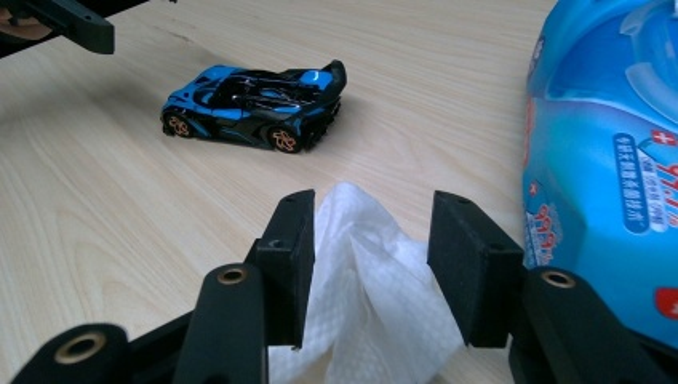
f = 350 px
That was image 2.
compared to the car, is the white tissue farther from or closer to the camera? Closer.
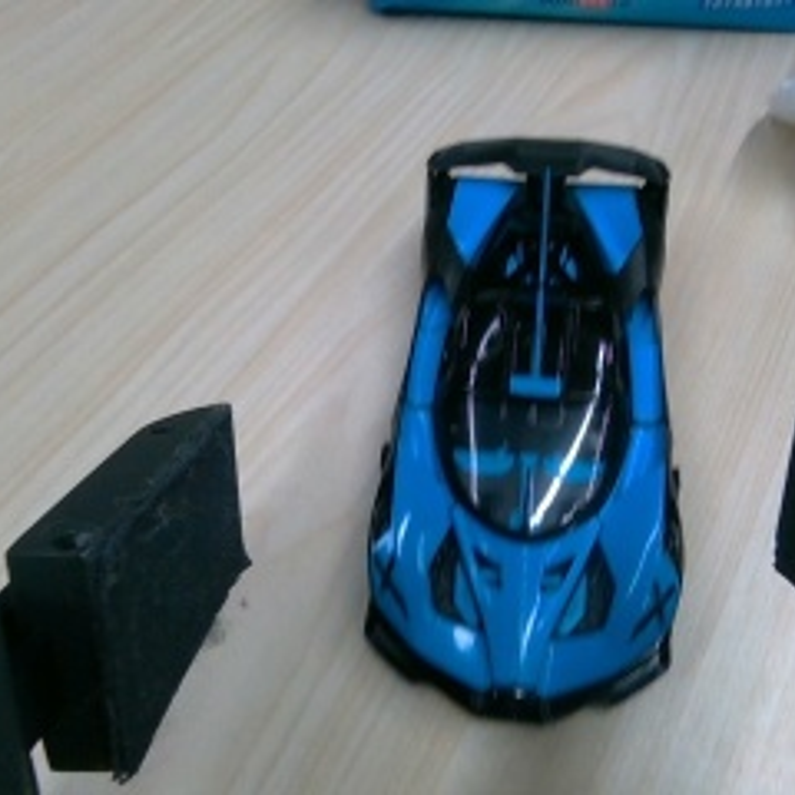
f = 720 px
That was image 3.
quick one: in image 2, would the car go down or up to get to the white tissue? Down.
